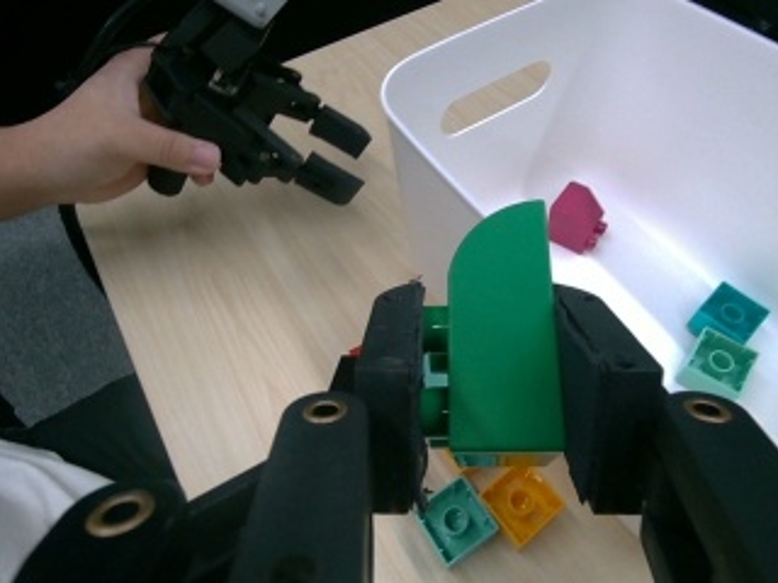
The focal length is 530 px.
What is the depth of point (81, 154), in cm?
29.9
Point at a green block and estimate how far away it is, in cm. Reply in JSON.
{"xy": [502, 331], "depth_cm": 9.5}
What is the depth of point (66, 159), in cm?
30.1
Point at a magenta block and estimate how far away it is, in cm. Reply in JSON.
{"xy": [577, 217], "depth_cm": 35.2}
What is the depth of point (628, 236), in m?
0.375
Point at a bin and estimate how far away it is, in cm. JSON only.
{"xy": [776, 146], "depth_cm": 27.9}
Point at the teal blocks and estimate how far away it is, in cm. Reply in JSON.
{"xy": [728, 326], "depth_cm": 31.3}
